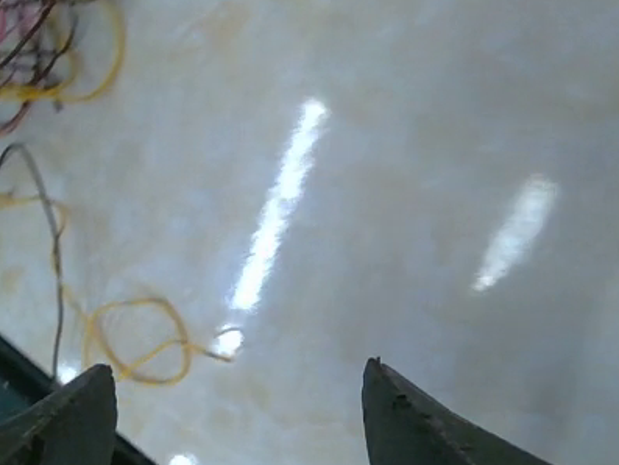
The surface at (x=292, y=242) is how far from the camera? 22.2 cm
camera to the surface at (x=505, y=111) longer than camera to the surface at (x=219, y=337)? no
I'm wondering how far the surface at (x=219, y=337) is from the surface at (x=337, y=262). 5.9 cm
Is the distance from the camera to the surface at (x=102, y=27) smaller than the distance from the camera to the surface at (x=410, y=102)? no
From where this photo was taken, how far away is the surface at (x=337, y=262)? 21.4 cm
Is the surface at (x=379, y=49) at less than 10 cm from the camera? no
